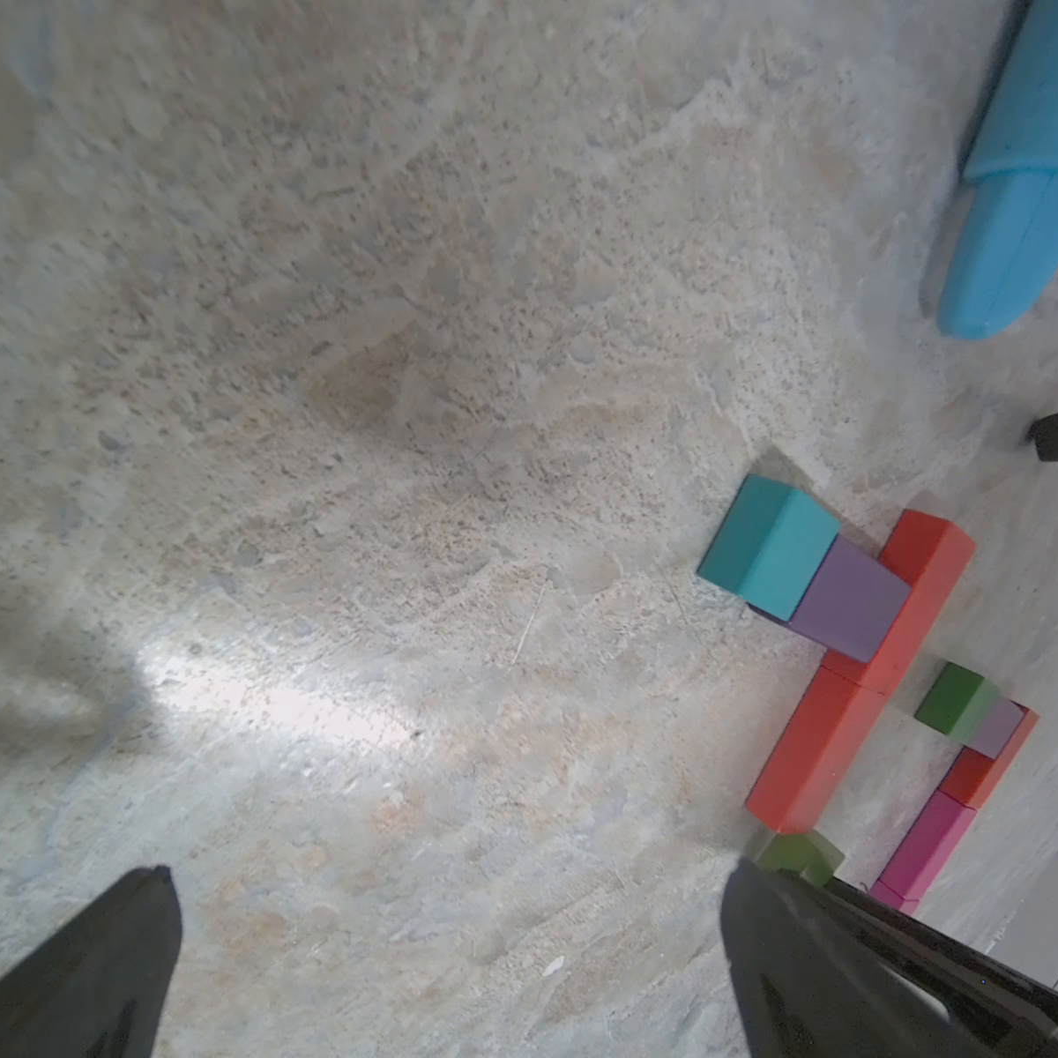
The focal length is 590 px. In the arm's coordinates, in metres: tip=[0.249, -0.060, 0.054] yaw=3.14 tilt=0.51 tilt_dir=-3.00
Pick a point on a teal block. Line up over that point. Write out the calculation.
Teal block: at (771, 546)
Going straight down, the gripper lands at: (360, 727)
Offset right in the picture ≈ 0.108 m
Offset up in the picture ≈ 0.024 m
Picture right, in the arm's axes = (cos(yaw), sin(yaw)) = (cos(3.14), sin(3.14)) = (-1.000, 0.002)
Picture up, in the arm's axes = (-sin(yaw), cos(yaw)) = (-0.002, -1.000)
Move = offset right · picture right + offset up · picture up = 0.108 · (-1.000, 0.002) + 0.024 · (-0.002, -1.000) = (-0.108, -0.024) m
Target = tip + move = (0.249, -0.060) + (-0.108, -0.024) = (0.141, -0.084) m
Distance to move = √((-0.108)² + (-0.024)²) = 0.111 m
Already lined up (within 0.02 m)? 0.111 ≥ 0.02, so no
